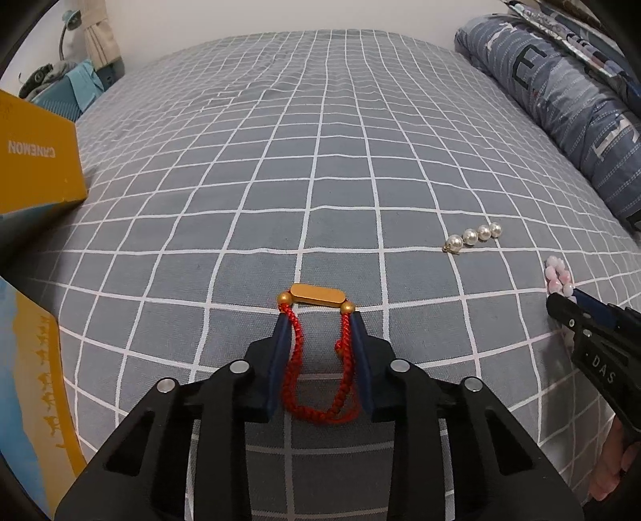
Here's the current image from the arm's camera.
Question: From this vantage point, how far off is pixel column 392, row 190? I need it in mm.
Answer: roughly 184 millimeters

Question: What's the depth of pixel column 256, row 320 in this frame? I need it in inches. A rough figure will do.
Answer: roughly 5 inches

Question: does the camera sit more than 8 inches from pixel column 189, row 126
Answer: yep

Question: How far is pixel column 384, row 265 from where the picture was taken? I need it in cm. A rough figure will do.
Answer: roughly 14 centimeters

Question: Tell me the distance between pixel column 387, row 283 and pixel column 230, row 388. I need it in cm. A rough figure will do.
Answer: roughly 10 centimeters

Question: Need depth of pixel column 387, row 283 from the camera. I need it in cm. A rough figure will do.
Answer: roughly 14 centimeters

